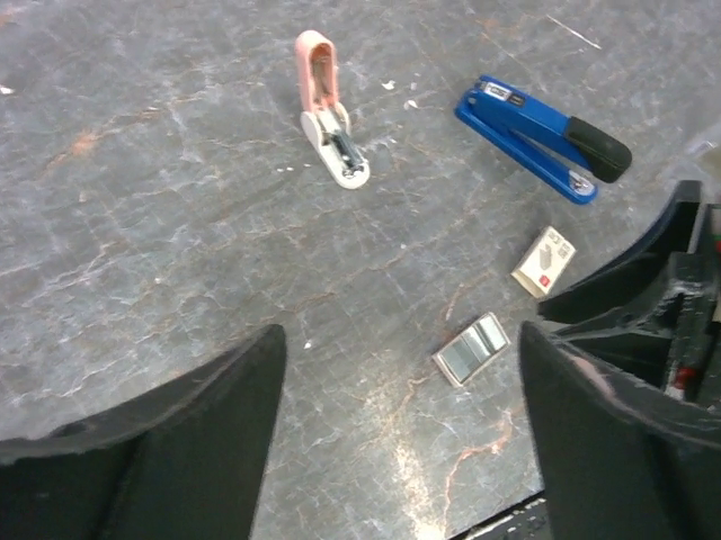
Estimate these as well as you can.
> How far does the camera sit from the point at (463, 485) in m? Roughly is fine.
0.35
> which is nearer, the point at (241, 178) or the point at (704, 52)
point at (241, 178)
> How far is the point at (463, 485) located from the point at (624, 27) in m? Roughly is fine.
0.50
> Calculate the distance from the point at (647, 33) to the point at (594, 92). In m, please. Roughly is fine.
0.13
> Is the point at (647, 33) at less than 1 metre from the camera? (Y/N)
Y.
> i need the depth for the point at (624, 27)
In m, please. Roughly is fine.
0.51
